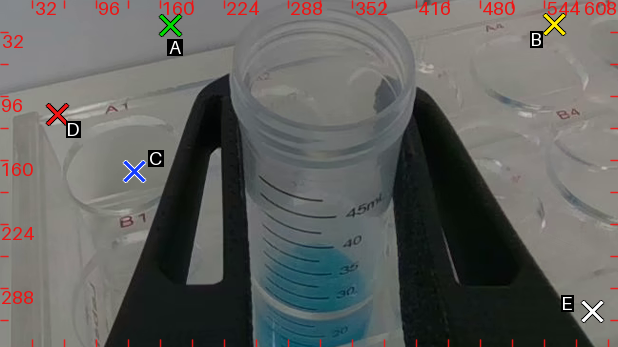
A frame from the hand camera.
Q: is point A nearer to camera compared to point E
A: no
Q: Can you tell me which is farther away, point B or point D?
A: point B
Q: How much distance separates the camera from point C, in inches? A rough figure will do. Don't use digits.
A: ten inches
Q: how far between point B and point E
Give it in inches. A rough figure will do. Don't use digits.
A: six inches
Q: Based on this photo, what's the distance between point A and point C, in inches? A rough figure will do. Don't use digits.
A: three inches
